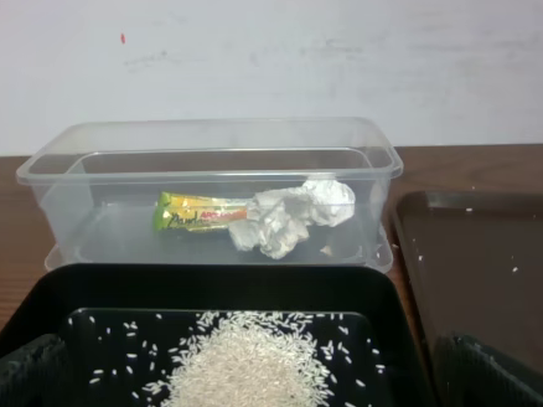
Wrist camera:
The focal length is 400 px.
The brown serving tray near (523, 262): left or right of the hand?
Right

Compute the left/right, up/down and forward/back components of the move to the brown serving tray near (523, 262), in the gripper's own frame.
0.253 metres right; 0.132 metres down; 0.240 metres forward

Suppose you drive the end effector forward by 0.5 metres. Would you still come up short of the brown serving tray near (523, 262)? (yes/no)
No

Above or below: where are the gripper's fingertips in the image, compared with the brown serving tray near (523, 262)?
Below

